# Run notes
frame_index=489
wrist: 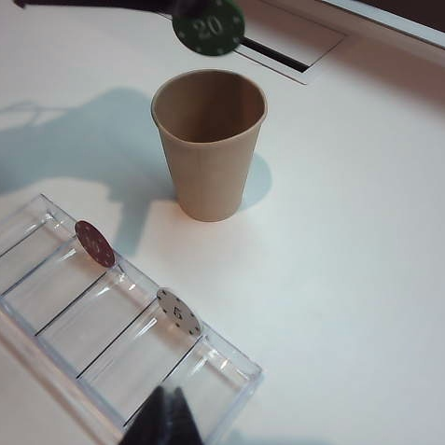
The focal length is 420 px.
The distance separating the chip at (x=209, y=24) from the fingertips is 18.8 cm.
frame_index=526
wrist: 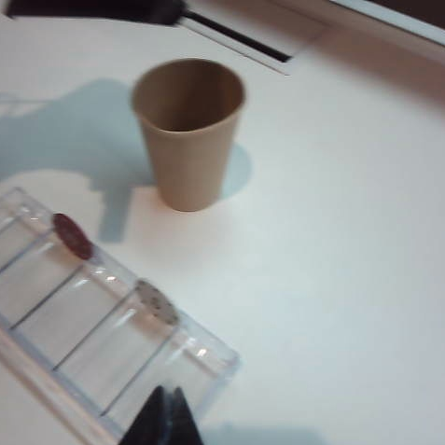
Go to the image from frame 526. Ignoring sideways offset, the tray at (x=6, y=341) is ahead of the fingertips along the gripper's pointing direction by 12.9 cm.
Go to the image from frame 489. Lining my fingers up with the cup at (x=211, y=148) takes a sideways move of 0.7 cm to the right.
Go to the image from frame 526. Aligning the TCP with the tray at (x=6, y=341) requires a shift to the left.
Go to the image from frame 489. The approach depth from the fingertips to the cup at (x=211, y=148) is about 18.2 cm.
